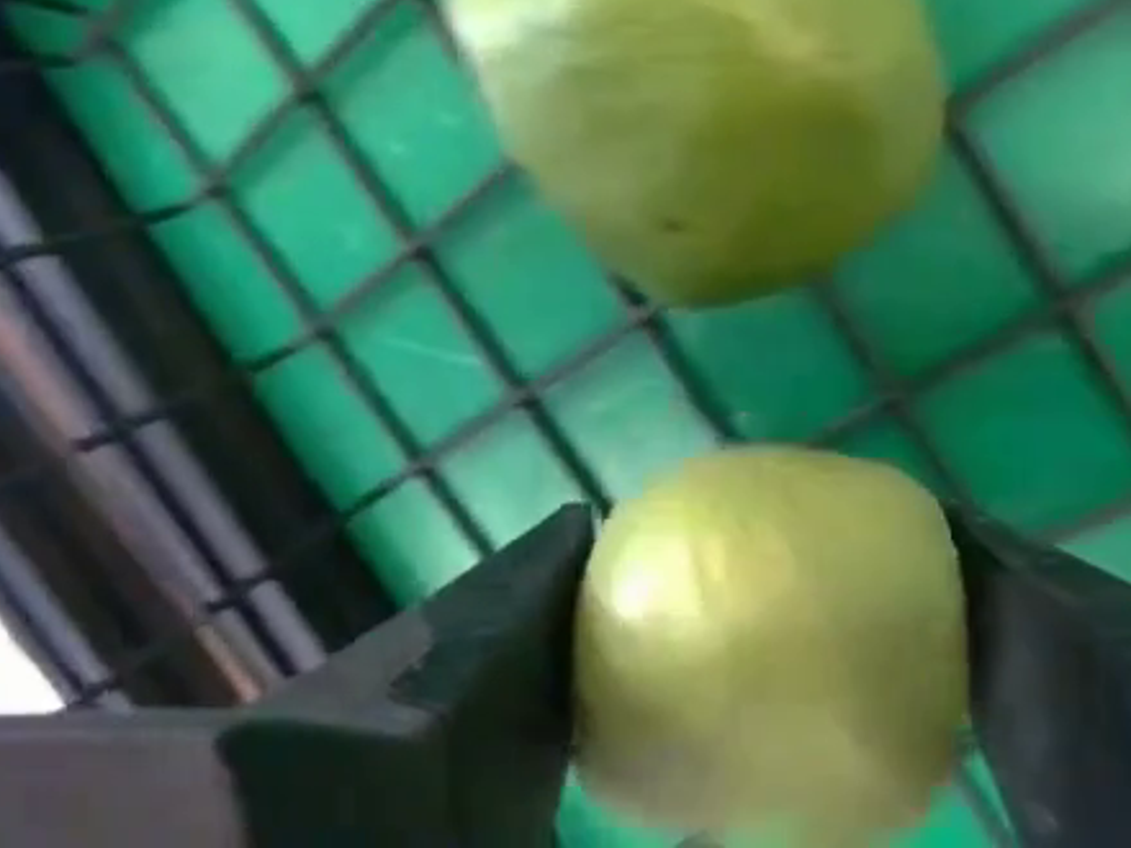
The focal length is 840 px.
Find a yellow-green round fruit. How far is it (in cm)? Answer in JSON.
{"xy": [703, 55], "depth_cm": 7.3}
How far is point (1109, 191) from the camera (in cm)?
10.4
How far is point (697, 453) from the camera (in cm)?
13.2
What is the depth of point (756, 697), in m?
0.076
